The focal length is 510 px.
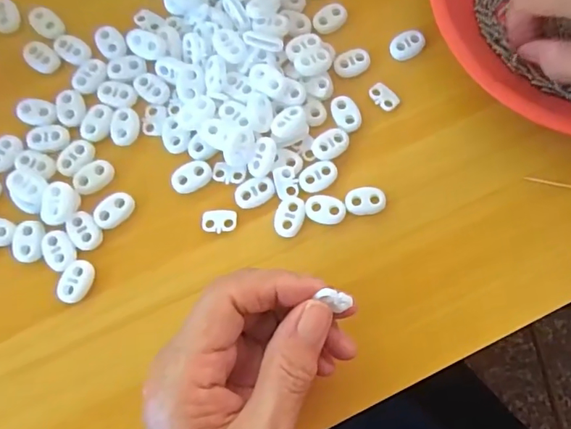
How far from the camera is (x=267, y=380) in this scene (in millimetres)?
212

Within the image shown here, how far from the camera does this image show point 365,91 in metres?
0.30

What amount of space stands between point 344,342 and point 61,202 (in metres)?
0.17

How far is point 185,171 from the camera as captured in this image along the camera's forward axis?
29.5 cm

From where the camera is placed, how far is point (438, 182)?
10.82 inches

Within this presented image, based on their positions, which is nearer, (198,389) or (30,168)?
(198,389)

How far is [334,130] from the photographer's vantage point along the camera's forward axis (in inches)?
11.39

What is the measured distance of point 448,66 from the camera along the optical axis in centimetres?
29.0

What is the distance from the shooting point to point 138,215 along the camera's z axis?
299 millimetres

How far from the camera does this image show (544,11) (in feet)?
0.77

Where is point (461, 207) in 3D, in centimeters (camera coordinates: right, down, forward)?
(9.8, -0.4, 26.9)

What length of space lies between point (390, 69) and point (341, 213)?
9.4 cm

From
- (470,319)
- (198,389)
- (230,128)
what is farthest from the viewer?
(230,128)

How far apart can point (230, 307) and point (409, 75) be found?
17.6cm

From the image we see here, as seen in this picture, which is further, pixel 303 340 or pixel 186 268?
pixel 186 268

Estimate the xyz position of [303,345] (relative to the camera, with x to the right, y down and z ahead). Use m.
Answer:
(0.009, 0.055, 0.216)

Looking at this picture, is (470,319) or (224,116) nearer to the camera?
(470,319)

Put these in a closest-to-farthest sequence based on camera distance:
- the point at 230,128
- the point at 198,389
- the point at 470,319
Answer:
1. the point at 198,389
2. the point at 470,319
3. the point at 230,128

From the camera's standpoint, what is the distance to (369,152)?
287 mm

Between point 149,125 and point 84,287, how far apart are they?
0.10 meters

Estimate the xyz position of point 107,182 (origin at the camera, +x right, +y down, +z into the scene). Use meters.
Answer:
(-0.098, -0.018, 0.304)

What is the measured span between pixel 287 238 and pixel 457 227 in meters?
0.09

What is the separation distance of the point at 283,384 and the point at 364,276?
87 mm
